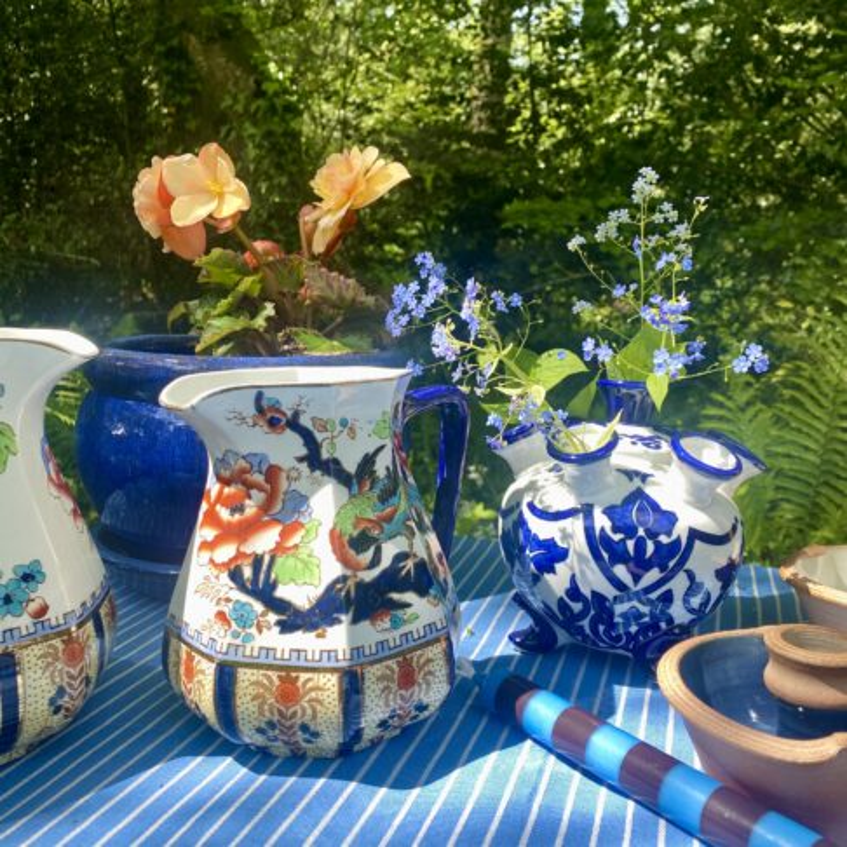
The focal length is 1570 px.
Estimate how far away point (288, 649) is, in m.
0.785
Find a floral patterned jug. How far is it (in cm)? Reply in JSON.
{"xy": [314, 560], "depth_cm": 79.4}
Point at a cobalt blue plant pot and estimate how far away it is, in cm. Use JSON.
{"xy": [154, 450], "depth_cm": 97.0}
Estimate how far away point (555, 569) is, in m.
0.911
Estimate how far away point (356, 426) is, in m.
0.812
